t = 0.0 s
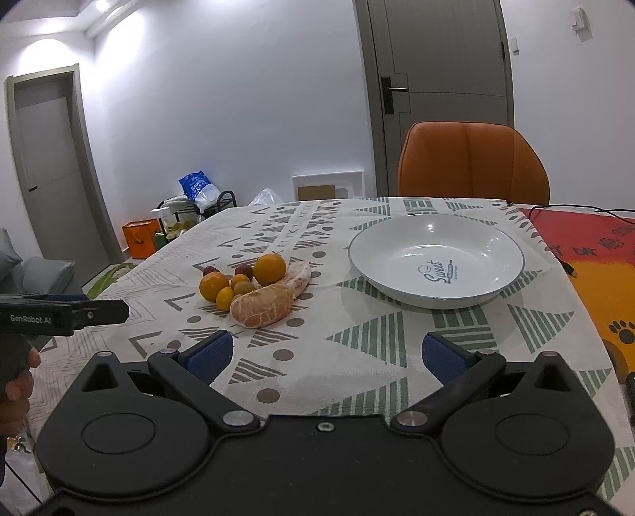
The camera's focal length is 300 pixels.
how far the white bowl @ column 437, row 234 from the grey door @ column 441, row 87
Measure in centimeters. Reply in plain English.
approx 148.2 cm

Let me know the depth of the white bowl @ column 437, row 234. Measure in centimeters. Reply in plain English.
I'd say 39.0 cm.

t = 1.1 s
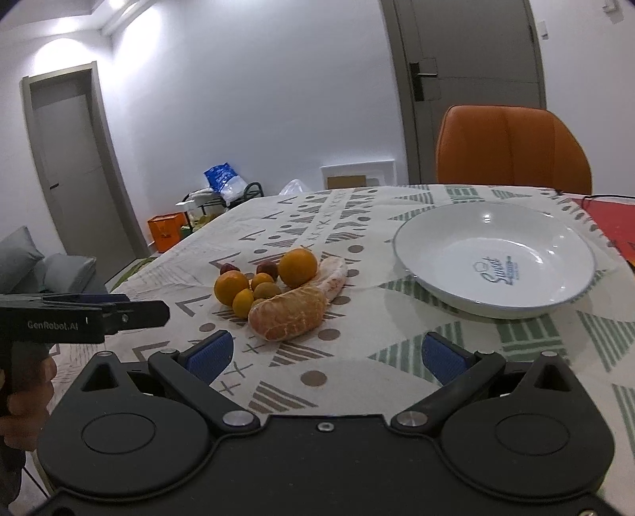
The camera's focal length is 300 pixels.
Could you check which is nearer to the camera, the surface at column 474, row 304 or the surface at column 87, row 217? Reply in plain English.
The surface at column 474, row 304 is closer to the camera.

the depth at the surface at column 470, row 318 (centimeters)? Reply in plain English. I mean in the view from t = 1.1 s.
Looks like 22.0 cm.

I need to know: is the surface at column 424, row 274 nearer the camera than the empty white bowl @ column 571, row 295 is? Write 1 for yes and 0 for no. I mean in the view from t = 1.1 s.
0

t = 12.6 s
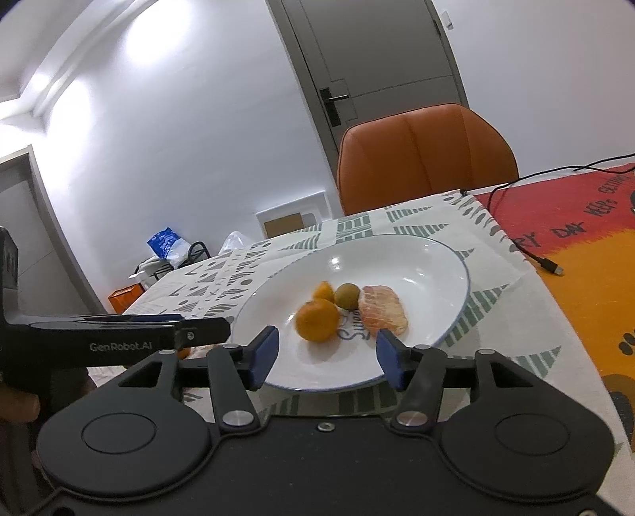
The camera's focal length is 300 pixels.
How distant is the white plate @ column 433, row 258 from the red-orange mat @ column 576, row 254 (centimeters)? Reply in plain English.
About 16.5 cm apart.

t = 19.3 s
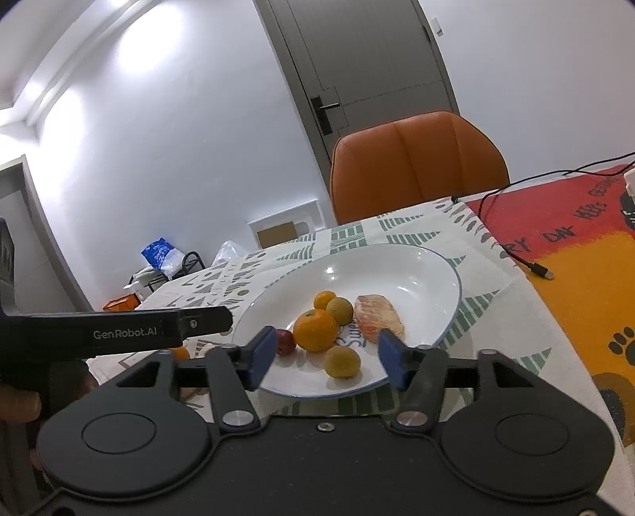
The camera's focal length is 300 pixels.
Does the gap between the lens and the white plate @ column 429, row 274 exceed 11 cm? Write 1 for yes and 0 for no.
1

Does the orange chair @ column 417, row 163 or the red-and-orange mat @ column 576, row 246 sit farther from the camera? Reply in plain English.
The orange chair is the farther one.

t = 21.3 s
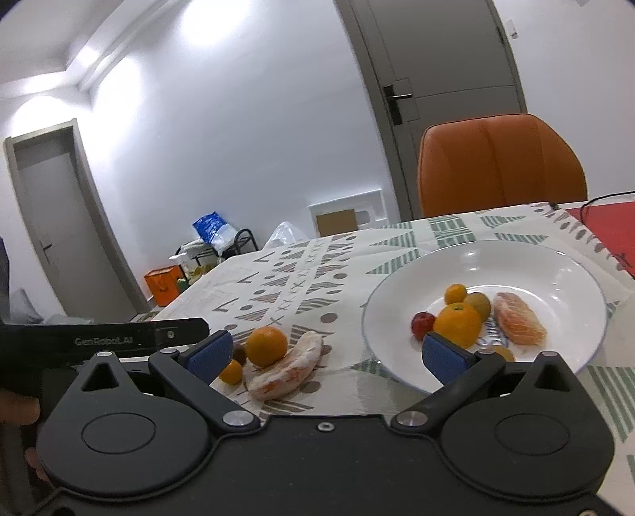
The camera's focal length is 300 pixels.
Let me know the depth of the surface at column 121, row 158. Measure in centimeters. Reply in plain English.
Somewhere near 202.9 cm.

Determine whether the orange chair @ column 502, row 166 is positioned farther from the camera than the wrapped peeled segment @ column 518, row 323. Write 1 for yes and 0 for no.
1

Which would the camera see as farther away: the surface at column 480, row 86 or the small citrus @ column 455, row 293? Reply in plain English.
The surface at column 480, row 86.

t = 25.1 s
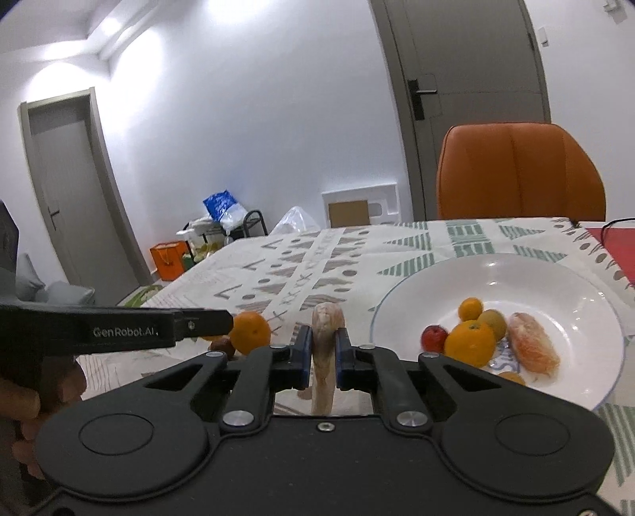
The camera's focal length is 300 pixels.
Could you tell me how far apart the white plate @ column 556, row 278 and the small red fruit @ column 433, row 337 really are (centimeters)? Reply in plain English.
Roughly 13.6 cm in a straight line.

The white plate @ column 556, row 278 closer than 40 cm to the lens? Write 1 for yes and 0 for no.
1

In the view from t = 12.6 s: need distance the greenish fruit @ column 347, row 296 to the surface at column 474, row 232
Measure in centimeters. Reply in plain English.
roughly 17.8 cm

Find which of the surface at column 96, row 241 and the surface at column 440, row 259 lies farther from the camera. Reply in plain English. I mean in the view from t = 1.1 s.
The surface at column 96, row 241 lies farther out.

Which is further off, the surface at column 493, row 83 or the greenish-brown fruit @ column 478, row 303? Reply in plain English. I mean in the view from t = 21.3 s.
It's the surface at column 493, row 83.

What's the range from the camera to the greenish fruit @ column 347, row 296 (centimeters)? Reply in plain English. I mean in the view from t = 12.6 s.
The greenish fruit @ column 347, row 296 sits about 26.1 cm away.

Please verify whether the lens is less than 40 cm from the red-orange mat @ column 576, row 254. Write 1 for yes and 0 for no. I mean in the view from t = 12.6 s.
1

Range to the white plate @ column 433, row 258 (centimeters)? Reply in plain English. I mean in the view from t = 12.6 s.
It's roughly 25.7 cm from the lens.

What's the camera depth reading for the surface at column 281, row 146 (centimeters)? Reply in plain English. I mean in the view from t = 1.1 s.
Close to 181.3 cm.

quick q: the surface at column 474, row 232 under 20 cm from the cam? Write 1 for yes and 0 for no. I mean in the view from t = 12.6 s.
0

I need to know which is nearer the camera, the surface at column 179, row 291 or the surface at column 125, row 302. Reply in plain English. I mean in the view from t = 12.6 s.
It's the surface at column 179, row 291.

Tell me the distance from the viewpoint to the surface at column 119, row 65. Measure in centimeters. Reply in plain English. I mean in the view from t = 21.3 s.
It's 164.0 cm away.

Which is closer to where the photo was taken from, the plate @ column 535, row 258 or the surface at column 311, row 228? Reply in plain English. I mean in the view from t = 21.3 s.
Going with the plate @ column 535, row 258.

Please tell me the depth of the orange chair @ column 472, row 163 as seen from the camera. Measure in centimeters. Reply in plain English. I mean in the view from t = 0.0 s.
I'd estimate 77.0 cm.

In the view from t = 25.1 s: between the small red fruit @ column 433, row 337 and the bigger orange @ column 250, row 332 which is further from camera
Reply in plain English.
Farther: the bigger orange

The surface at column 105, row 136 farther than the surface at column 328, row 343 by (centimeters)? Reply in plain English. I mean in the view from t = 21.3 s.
It's 169.1 cm deeper.

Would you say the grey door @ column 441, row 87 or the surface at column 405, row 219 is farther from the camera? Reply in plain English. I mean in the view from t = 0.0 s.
The farther one is the grey door @ column 441, row 87.

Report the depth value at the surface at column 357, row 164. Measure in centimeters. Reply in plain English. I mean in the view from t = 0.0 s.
It's about 174.3 cm away.

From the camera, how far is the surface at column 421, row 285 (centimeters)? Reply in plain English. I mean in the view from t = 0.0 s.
The surface at column 421, row 285 sits about 31.7 cm away.

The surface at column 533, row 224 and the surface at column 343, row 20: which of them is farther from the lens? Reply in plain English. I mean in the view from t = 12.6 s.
The surface at column 343, row 20, I'd say.

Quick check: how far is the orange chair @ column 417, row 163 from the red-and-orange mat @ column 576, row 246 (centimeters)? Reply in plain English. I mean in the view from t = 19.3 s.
That's roughly 54.9 cm.

